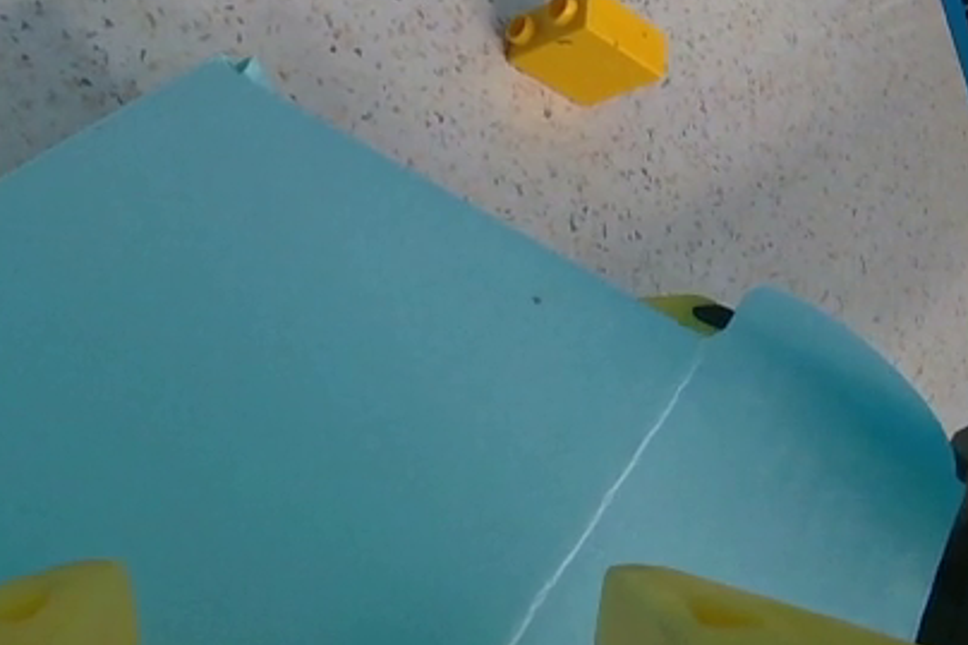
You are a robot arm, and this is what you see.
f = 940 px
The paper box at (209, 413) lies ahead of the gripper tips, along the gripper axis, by 3.7 cm.
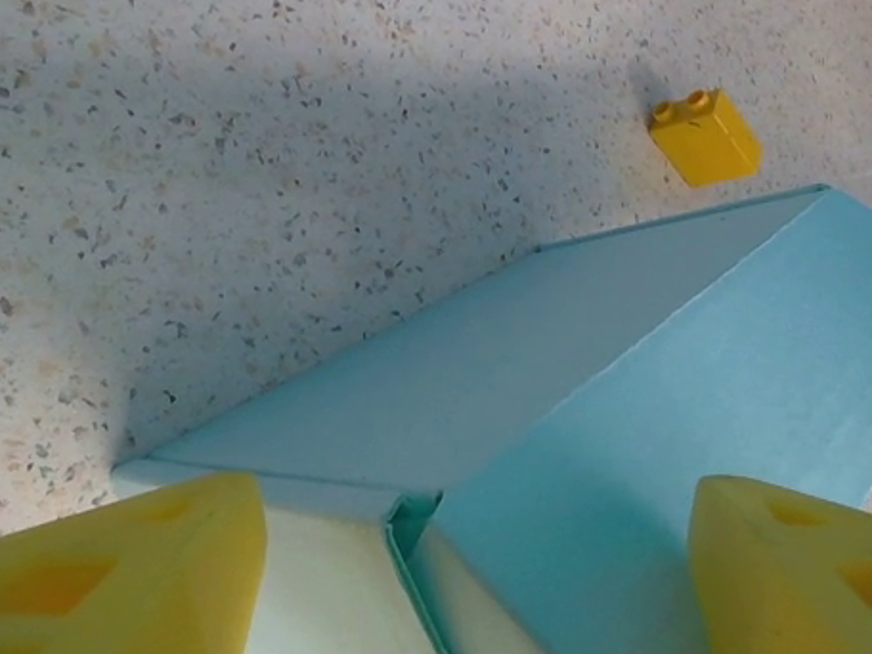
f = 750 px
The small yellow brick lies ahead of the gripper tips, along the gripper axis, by 23.0 cm.
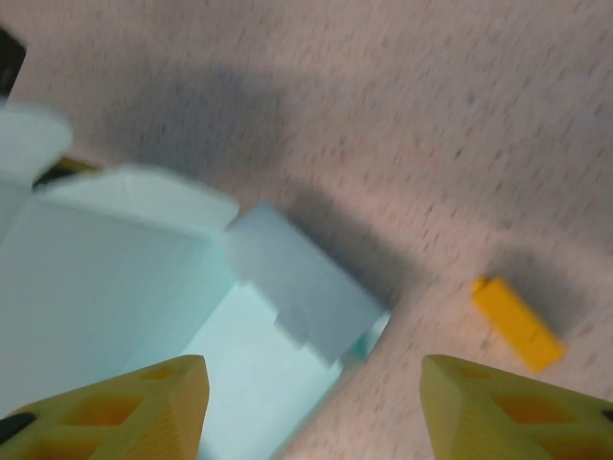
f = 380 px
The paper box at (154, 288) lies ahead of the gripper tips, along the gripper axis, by 11.0 cm.
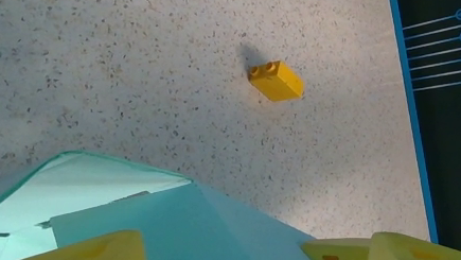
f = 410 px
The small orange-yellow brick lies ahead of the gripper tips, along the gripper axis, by 25.5 cm.
